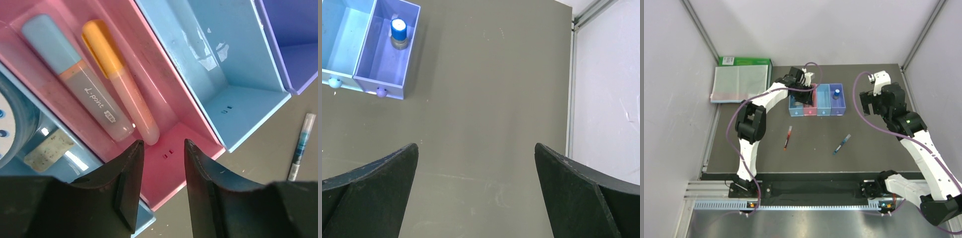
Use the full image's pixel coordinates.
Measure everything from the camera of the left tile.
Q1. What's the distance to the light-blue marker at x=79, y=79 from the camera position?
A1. ~0.155 m.

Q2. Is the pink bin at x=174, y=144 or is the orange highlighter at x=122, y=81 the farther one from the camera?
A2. The pink bin.

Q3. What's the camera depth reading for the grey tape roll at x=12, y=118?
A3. ~0.098 m.

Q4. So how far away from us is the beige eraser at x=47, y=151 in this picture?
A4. ~0.165 m.

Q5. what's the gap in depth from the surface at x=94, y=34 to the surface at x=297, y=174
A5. ~0.182 m.

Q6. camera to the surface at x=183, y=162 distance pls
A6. ~0.163 m.

